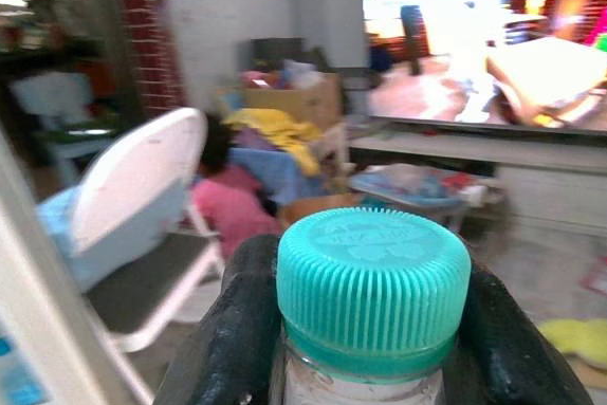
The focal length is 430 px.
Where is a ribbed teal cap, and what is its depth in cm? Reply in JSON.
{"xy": [372, 284], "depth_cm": 6.1}
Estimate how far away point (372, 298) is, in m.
0.06
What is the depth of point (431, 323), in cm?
6.3
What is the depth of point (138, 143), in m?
0.72
